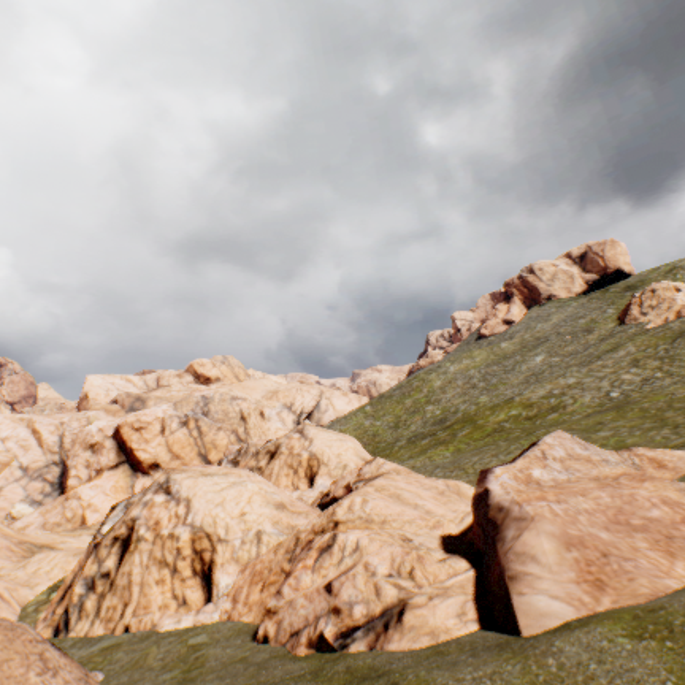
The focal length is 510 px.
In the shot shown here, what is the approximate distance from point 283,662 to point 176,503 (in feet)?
41.5

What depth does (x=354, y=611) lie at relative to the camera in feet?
40.1

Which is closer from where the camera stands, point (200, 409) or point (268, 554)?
point (268, 554)

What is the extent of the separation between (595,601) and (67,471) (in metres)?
78.3

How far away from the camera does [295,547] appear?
17996mm

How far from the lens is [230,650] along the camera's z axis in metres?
14.6

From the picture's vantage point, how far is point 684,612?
687 cm

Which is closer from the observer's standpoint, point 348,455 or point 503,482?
point 503,482

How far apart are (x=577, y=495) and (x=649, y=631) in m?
7.14

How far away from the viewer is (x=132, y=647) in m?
17.4

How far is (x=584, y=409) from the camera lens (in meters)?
46.0

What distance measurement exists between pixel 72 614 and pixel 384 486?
1449 centimetres

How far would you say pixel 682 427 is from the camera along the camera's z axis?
28.1 meters

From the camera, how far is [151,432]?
245 feet

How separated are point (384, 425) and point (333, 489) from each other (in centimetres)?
5125

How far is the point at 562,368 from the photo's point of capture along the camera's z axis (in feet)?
226

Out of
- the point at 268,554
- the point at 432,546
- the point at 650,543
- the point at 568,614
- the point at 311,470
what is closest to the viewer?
the point at 568,614

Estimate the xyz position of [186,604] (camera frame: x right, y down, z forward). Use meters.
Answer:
(-6.08, 9.98, 20.37)

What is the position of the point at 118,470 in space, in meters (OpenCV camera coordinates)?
(-32.13, 17.90, 73.01)

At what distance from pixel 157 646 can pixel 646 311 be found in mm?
80576

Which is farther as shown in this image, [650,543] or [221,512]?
[221,512]

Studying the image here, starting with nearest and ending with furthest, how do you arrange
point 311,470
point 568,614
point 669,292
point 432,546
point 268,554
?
point 568,614, point 432,546, point 268,554, point 311,470, point 669,292

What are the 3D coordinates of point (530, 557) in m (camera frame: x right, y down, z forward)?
(3.52, 4.01, 10.25)
